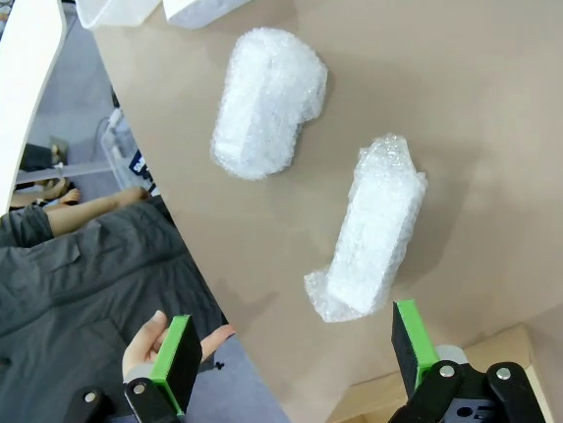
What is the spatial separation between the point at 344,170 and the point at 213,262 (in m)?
0.238

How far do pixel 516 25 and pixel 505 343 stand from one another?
32.3 cm

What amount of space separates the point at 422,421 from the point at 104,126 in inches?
96.86

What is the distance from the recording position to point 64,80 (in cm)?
236.3

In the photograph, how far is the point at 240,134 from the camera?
0.349m

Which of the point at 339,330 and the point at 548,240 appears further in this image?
the point at 339,330

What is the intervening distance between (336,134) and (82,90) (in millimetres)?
2526

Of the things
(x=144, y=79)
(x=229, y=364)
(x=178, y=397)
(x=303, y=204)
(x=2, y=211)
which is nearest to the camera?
(x=178, y=397)

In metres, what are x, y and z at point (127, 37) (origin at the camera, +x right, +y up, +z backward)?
(-0.273, 0.306, -0.540)

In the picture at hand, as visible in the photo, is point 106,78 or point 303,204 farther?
point 106,78

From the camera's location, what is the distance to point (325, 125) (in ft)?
1.286

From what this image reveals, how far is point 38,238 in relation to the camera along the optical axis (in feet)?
1.923

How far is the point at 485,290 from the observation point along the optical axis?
0.328 metres

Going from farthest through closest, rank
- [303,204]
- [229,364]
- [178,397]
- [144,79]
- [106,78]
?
[106,78]
[229,364]
[144,79]
[303,204]
[178,397]

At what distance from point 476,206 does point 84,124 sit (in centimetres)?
261.7

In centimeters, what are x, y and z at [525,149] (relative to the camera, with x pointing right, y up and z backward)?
(23.7, 6.2, -28.8)

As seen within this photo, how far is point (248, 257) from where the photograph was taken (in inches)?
18.77

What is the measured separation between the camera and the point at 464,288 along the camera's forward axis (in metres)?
0.340

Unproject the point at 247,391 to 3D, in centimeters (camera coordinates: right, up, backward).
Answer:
(-20.0, -101.4, -184.4)

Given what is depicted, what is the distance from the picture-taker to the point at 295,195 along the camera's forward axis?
1.394 ft

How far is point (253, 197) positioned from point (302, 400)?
0.303 metres

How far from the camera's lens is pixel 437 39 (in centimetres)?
31.3

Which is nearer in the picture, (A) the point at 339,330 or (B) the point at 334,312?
(B) the point at 334,312
